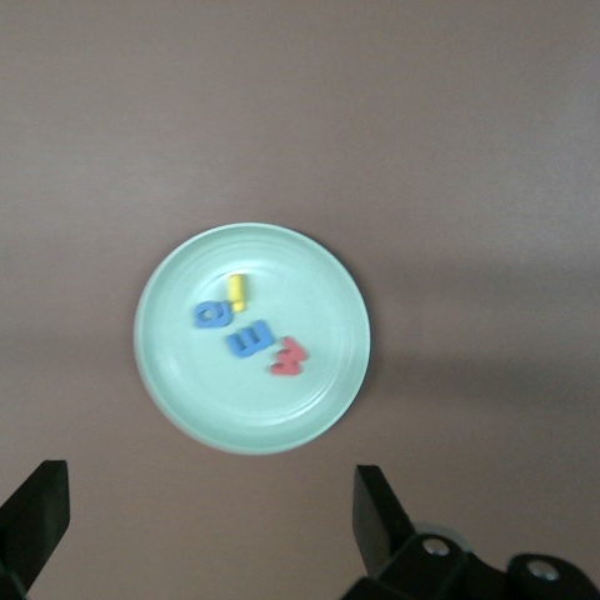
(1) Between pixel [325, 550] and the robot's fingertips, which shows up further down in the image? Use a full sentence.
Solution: Pixel [325, 550] is further down in the image.
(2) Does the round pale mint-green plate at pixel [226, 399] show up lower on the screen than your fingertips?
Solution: No.
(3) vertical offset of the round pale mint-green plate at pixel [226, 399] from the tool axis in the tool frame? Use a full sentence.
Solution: The TCP, moving up or down in the gripper's own frame to center on the round pale mint-green plate at pixel [226, 399], needs to go 0.048 m down.
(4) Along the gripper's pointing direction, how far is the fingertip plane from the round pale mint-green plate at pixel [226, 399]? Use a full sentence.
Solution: The round pale mint-green plate lies ahead of the gripper tips, along the gripper axis, by 0.277 m.
